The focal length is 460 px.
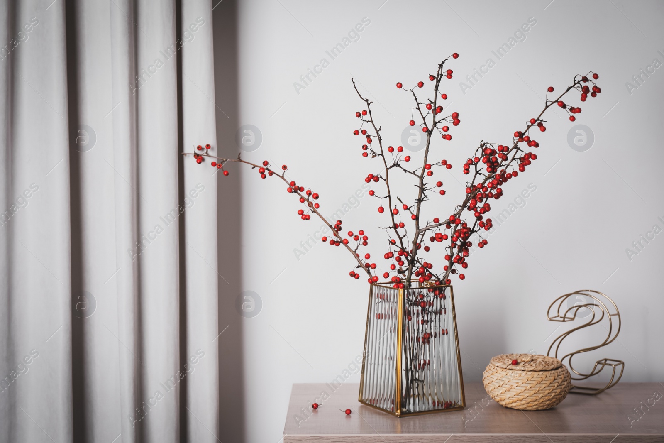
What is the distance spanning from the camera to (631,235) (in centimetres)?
138

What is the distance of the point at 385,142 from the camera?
4.49 ft

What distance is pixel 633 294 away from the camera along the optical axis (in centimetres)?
138

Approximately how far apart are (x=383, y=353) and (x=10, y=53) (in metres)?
1.10

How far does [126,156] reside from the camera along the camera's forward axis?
113 centimetres

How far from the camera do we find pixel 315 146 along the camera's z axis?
1.37 m

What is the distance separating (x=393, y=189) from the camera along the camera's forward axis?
1.36 m

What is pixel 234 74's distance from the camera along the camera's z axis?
53.7 inches

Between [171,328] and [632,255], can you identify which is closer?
[171,328]

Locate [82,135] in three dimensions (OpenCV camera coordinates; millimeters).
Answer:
(-636, -218, 1181)

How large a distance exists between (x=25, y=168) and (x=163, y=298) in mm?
443

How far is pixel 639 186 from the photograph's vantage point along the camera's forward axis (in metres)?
1.39

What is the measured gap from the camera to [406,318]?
3.43 ft

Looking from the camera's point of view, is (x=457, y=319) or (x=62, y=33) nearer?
(x=62, y=33)

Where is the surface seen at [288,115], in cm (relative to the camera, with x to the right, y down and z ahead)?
(-13, -31, 137)

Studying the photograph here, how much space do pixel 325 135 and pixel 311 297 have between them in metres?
0.48

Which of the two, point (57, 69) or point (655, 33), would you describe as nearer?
point (57, 69)

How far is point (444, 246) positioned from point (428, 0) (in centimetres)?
74

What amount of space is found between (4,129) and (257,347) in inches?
32.8

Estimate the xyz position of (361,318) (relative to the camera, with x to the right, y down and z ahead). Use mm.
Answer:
(87, 285, 1358)

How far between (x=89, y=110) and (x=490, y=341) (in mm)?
1277
